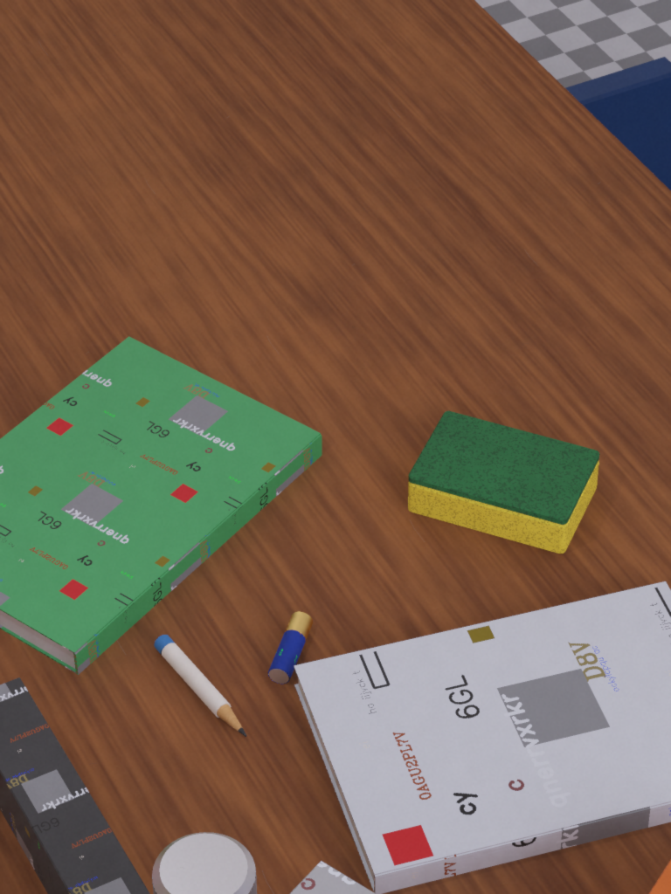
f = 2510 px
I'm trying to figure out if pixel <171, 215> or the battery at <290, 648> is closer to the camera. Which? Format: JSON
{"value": "battery at <290, 648>"}
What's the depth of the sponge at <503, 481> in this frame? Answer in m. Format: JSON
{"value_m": 1.63}
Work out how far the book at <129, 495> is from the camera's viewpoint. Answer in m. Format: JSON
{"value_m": 1.65}
